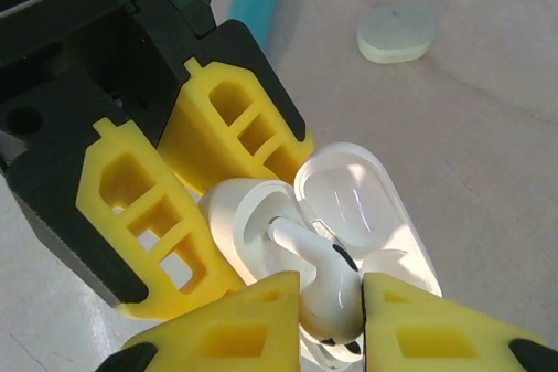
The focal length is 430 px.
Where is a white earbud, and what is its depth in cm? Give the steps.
Position in the image: (331, 303)
Opposite edges: (304, 228), (346, 344)
Apparent size = √((346 − 304)² + (344 − 228)²) = 123 px
Actual size ≈ 2.6 cm
Depth = focal length × actual size / apparent size = 430 × 2.6 / 123 = 9.1 cm
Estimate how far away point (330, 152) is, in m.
0.099
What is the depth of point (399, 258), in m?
0.109
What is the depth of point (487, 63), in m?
0.344
